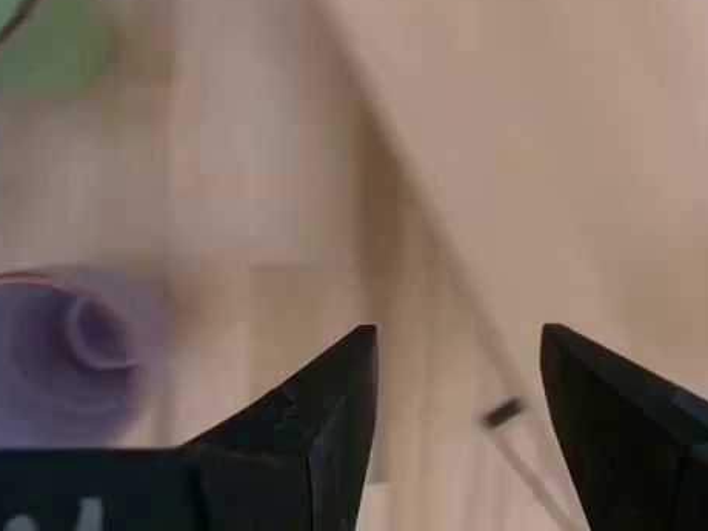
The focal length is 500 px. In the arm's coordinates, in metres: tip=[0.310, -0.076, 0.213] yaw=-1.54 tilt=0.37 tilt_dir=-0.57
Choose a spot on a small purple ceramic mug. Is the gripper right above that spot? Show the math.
Small purple ceramic mug: at (46, 333)
Where the gripper would land: (361, 266)
Error right in the image ≈ -0.171 m
Error up in the image ≈ -0.031 m
Image right, in the arm's axes = (cos(yaw), sin(yaw)) = (cos(-1.54), sin(-1.54)) = (0.031, -1.000)
Image up, in the arm's axes = (-sin(yaw), cos(yaw)) = (1.000, 0.031)
Move = error right * image right + error up * image up = -0.171 * (0.031, -1.000) + (-0.031) * (1.000, 0.031) = (-0.036, 0.170) m
Target = tip + move = (0.310, -0.076) + (-0.036, 0.170) = (0.274, 0.094) m
Length of the move = sqrt((-0.036)^2 + 0.170^2) = 0.174 m
Lined up (within 0.02 m)? 0.174 >= 0.02, so no
